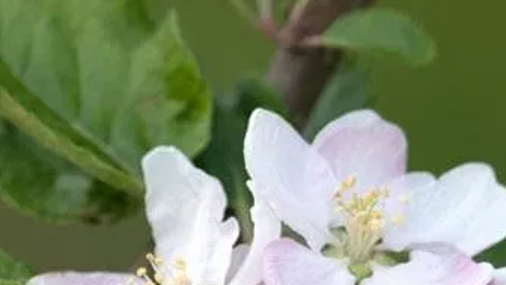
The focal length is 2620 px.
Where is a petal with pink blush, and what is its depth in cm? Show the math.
Pixel: (289, 175)
Endpoints: (253, 112), (326, 240)
Size in the image = √((326 - 253)² + (240 - 112)²) = 147 px
Physical size ≈ 1.8 cm
Distance from the camera = focal length · physical size / size in the image = 2620 · 1.8 / 147 = 32.1 cm
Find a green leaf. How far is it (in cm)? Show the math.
Pixel: (234, 142)
Endpoints: (246, 79), (246, 239)
Size in the image = 239 - 79 = 160 px
Physical size ≈ 2.3 cm
Distance from the camera = focal length · physical size / size in the image = 2620 · 2.3 / 160 = 37.7 cm
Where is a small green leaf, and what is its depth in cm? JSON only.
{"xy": [48, 181], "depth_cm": 38.3}
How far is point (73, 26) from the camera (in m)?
0.377
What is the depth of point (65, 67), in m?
0.374
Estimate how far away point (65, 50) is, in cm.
37.4
